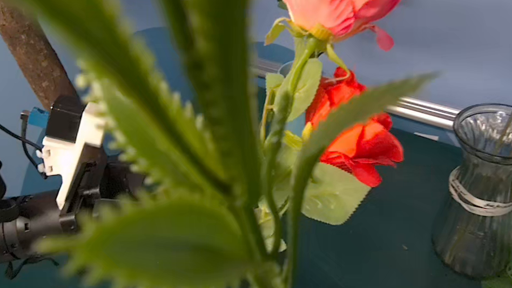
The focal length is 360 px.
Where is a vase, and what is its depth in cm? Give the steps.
Position in the image: (475, 220)
Endpoints: (454, 270), (511, 107)
Size in the image = √((511 − 454)² + (270 − 107)²) = 173 px
Physical size ≈ 21.3 cm
Depth = focal length × physical size / size in the image = 360 × 21.3 / 173 = 44.3 cm
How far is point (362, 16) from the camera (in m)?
0.21
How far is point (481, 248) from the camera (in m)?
0.47
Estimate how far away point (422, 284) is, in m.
0.53
